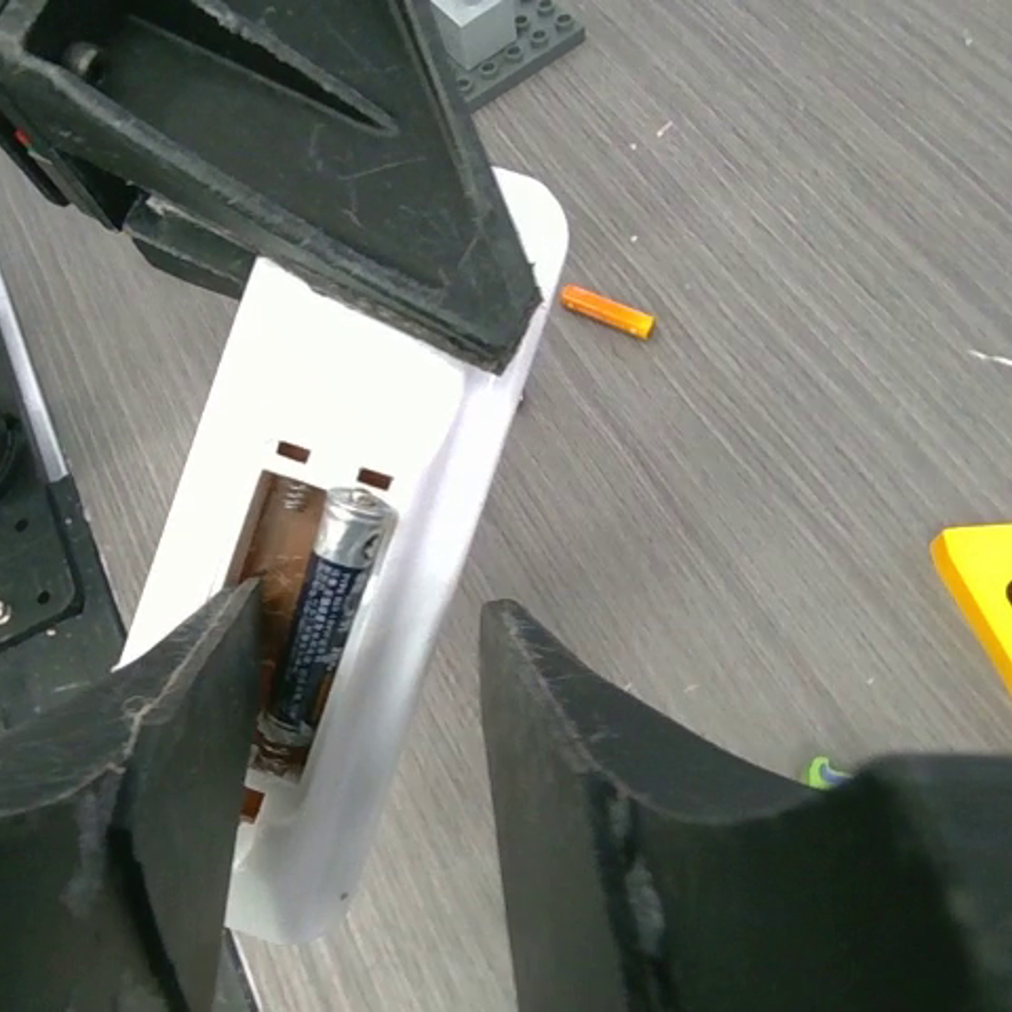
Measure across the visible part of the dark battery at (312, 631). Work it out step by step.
Actual size: about 4.3 cm
Edges: (272, 743), (365, 490)
Size in the image = sqrt((365 - 272)^2 + (743 - 490)^2) = 270 px
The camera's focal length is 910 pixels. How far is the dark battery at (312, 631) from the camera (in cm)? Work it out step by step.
Distance = focal length * actual size / size in the image = 910 * 4.3 / 270 = 14.5 cm
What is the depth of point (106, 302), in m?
0.48
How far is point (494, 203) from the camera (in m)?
0.13
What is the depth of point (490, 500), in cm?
38.7
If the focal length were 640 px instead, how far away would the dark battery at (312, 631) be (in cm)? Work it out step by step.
Distance = focal length * actual size / size in the image = 640 * 4.3 / 270 = 10.2 cm
